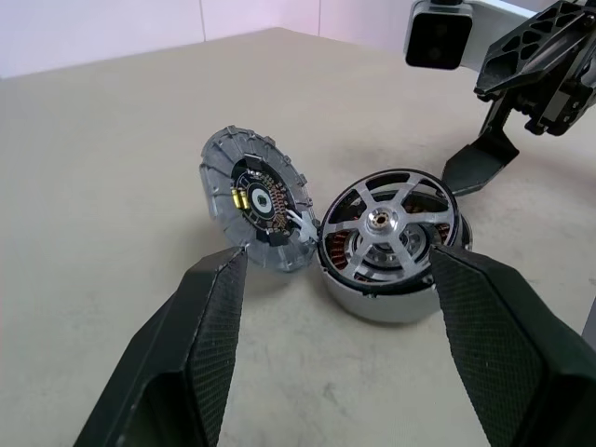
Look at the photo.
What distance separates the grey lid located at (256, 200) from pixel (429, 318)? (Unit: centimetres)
11.3cm
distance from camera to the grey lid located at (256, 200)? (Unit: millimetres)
201mm
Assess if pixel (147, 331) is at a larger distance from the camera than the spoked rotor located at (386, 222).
no
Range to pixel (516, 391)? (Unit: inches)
2.5in
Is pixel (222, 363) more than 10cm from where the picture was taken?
no
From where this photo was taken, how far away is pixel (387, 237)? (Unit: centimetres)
19.1cm
